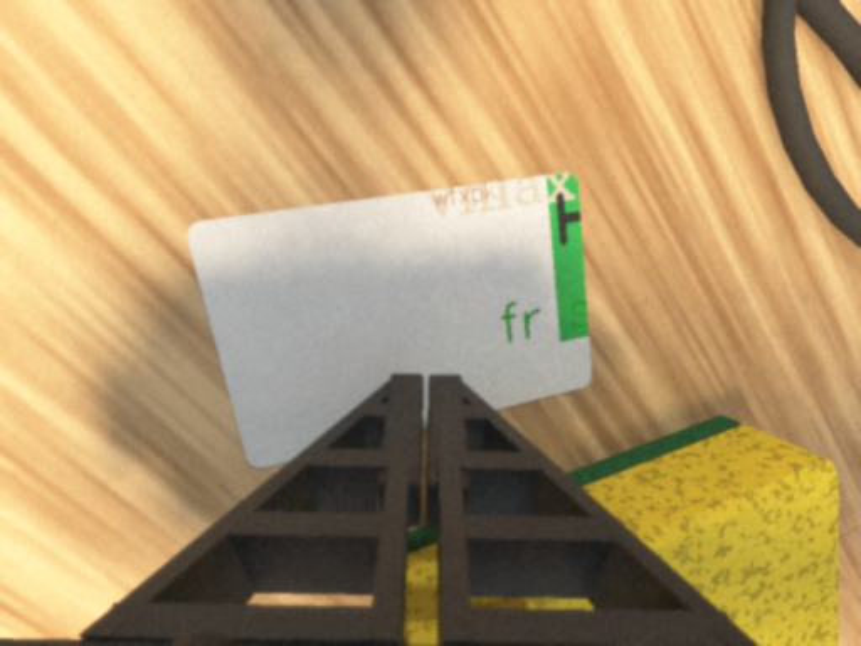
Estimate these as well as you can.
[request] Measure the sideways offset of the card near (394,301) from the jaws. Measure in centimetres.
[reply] Left 0.7 centimetres.
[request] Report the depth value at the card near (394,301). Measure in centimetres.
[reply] About 9.4 centimetres.
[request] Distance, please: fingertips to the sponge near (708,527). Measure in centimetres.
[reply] About 6.6 centimetres.
